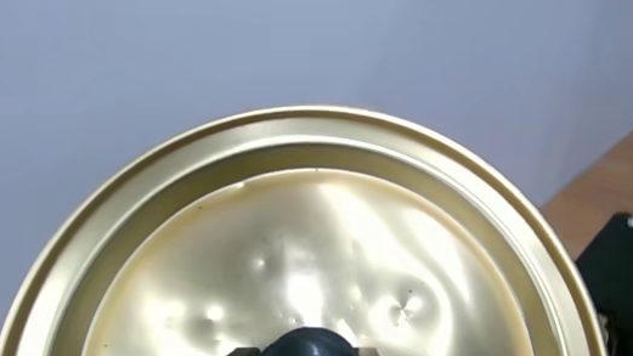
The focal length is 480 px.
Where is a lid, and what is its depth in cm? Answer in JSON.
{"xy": [344, 220], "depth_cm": 15.0}
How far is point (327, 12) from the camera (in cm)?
32.9
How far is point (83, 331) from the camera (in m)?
0.141
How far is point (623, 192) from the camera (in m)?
0.621
